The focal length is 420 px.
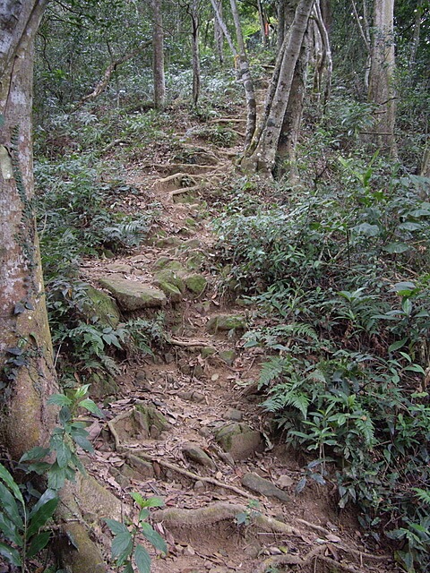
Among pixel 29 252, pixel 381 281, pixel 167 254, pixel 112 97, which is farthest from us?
pixel 112 97

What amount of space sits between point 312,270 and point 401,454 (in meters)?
2.08

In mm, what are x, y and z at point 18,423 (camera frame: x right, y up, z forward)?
(-1194, -835, 2531)

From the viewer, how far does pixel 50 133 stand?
394 inches

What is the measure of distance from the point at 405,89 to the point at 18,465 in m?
11.5

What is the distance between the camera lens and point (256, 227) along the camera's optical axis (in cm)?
560

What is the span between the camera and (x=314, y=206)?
5285mm

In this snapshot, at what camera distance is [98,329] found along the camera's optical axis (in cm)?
419

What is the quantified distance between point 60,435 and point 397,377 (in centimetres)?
274

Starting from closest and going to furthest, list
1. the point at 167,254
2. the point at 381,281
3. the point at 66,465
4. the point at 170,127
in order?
1. the point at 66,465
2. the point at 381,281
3. the point at 167,254
4. the point at 170,127

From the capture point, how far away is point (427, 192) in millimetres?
4531

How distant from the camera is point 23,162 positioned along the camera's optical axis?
2.75m

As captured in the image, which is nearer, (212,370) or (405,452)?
(405,452)

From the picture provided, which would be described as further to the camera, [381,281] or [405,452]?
[381,281]

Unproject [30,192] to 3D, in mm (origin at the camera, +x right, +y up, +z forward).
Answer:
(-1246, 640, 2822)

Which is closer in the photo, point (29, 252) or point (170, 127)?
point (29, 252)

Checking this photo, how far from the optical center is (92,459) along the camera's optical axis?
3.19 m

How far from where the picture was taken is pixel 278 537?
3.05 meters

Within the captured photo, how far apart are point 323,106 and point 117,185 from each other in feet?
21.3

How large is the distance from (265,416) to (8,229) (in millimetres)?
2703

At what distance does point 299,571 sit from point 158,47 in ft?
38.4

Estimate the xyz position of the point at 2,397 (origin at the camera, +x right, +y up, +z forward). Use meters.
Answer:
(-1.29, -0.67, 2.52)

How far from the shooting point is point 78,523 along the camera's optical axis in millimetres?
2486
